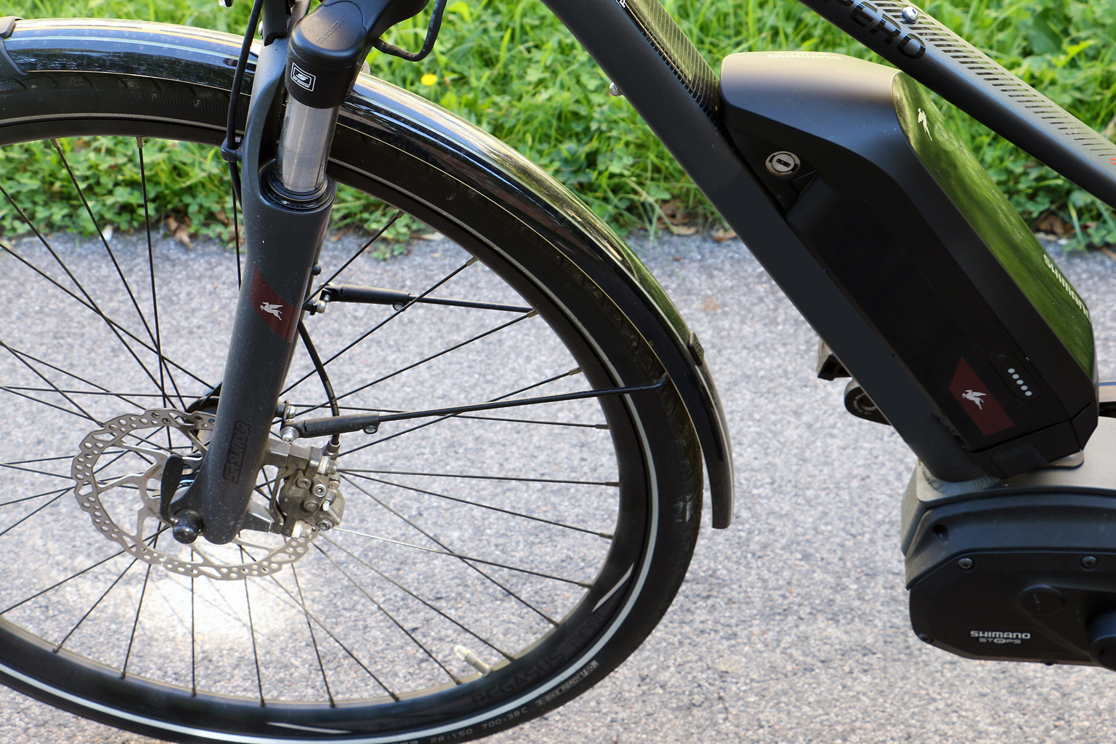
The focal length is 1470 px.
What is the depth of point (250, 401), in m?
0.93
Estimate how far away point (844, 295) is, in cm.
91.5
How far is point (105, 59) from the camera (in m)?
0.88
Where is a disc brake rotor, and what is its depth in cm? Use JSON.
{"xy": [146, 500], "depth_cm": 104.7}
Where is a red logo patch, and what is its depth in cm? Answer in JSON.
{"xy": [273, 307], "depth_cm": 88.9}
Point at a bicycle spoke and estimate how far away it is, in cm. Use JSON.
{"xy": [478, 418], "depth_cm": 112.2}
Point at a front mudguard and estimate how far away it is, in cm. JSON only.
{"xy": [573, 242], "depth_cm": 91.0}
